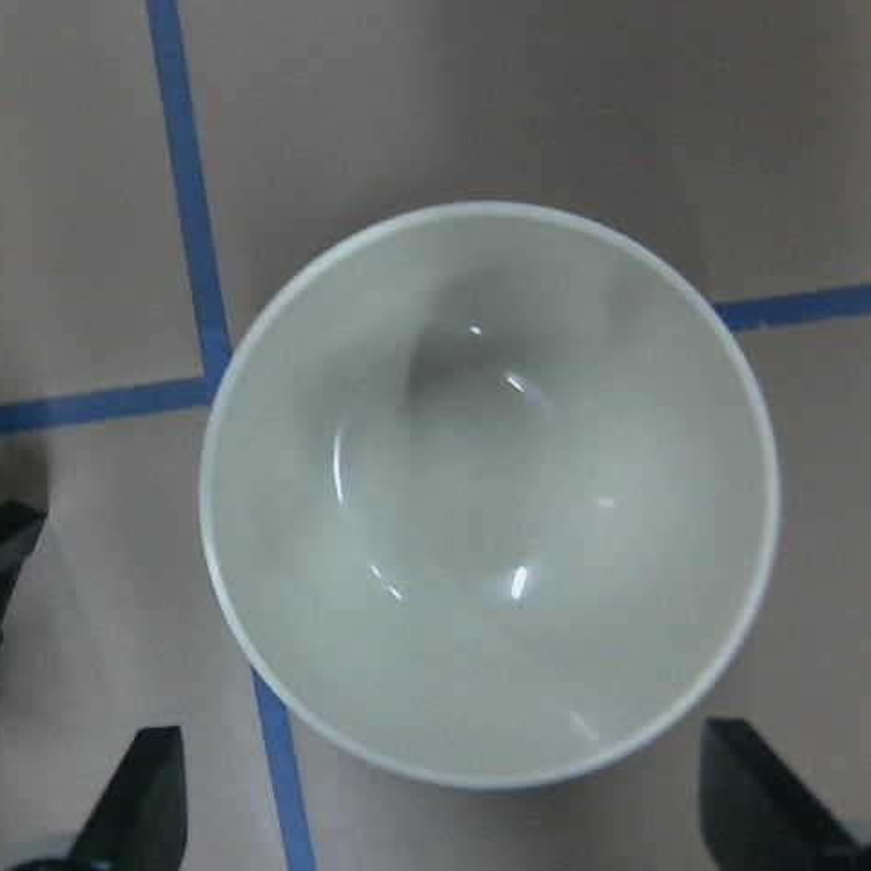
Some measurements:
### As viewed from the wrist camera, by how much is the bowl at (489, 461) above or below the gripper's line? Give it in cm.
3.5 centimeters up

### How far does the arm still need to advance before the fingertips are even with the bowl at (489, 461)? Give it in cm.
13.2 centimeters

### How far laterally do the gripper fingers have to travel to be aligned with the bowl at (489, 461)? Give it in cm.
2.7 centimeters right

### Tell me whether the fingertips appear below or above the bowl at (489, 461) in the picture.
below

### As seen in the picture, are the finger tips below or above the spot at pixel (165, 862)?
above

